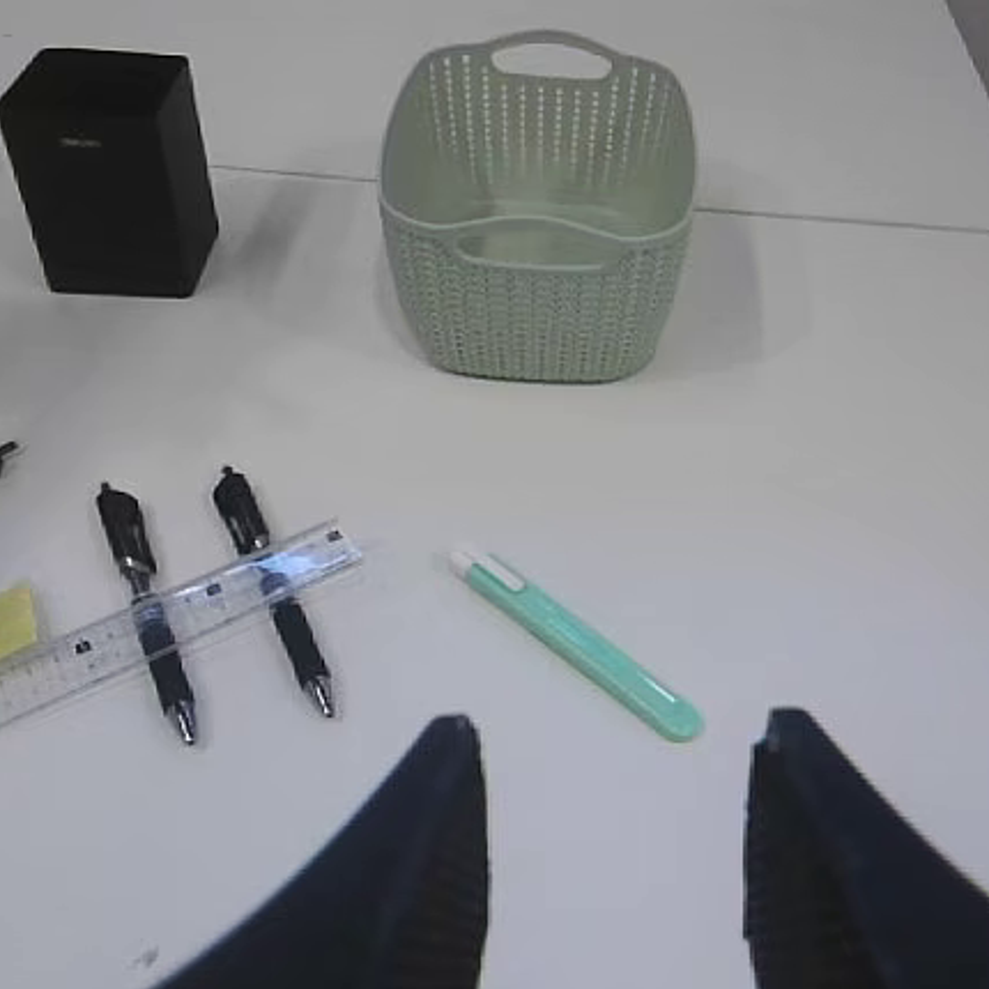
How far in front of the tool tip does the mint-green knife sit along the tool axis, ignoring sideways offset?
Looks like 28.3 centimeters.
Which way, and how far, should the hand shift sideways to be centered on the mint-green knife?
Probably 0.9 centimeters left.
